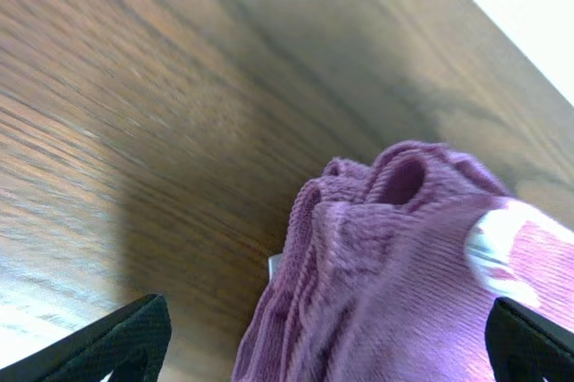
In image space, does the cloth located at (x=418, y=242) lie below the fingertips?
No.
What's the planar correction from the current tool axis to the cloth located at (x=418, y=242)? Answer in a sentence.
Move the gripper 3.3 centimeters to the right and 0.4 centimeters up.
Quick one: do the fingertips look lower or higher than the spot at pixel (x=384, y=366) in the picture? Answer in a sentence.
In the picture, the fingertips appear higher than the spot at pixel (x=384, y=366).
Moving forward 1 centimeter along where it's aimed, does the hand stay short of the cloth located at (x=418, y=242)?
Yes
